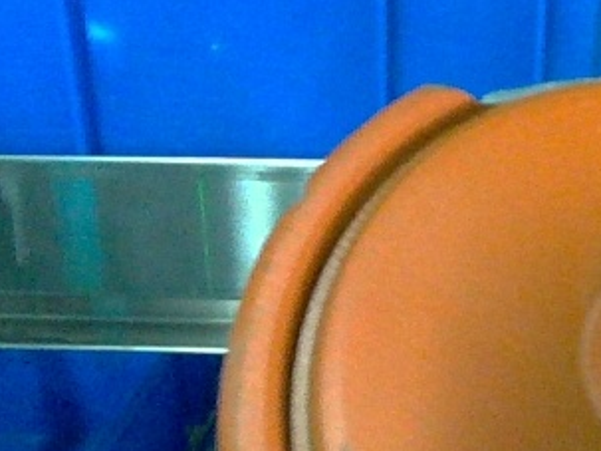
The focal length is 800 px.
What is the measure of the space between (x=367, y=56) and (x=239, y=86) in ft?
0.188

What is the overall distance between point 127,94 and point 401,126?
11.43 inches

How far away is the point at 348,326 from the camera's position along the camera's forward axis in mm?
80

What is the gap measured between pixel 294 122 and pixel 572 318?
0.280 meters

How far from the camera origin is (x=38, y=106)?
0.379m

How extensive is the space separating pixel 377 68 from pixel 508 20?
2.25 inches

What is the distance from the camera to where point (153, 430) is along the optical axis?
98.3 centimetres

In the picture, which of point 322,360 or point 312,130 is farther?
point 312,130

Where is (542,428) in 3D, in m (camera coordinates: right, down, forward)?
(0.023, 0.019, 0.072)

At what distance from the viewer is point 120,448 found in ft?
2.889

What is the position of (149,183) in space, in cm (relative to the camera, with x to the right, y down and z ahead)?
(-5.9, -1.6, 33.5)

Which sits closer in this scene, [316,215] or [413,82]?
[316,215]

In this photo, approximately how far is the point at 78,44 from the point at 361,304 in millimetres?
308

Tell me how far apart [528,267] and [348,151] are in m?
0.026

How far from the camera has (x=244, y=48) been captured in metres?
0.344

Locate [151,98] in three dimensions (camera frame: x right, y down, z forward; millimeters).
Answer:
(-63, -55, 363)

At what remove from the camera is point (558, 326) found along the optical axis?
7.6 centimetres

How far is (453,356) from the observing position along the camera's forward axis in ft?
0.252

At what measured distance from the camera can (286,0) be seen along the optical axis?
33.2 centimetres

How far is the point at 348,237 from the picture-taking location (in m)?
0.086

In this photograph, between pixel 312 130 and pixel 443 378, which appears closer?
pixel 443 378
